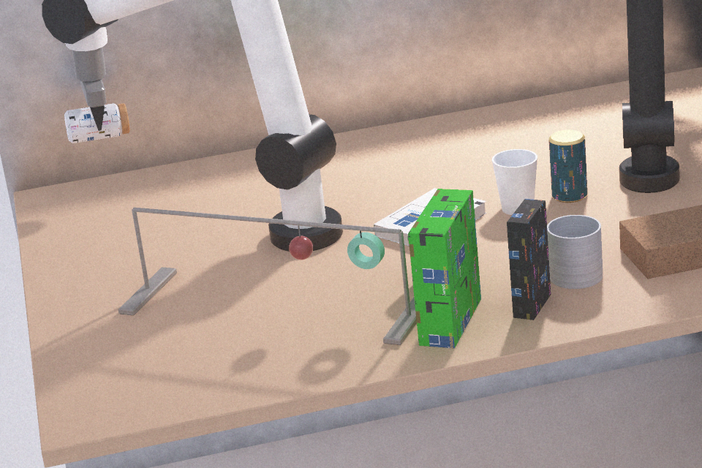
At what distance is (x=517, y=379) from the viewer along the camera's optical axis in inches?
151.86

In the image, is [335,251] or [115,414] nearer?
[115,414]

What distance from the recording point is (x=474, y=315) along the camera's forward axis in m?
2.734

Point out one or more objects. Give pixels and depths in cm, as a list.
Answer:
- can (568, 166): 304.7 cm
- box (444, 268): 258.2 cm

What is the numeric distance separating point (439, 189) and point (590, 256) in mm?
279

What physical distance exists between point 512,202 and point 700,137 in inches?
19.01

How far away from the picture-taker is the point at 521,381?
12.672 ft

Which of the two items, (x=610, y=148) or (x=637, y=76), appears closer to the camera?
(x=637, y=76)

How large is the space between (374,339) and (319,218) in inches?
15.56

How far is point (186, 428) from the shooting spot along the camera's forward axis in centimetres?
253.1

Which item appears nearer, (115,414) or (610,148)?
(115,414)

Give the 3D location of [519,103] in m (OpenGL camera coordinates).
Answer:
(0.359, 0.278, -3.553)

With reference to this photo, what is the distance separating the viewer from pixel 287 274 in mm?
2937

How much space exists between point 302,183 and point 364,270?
0.200 meters

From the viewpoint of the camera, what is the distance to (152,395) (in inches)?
102.62

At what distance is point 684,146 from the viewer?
10.698ft

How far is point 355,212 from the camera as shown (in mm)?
3142

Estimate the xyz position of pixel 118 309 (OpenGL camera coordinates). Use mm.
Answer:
(-398, -130, -2861)
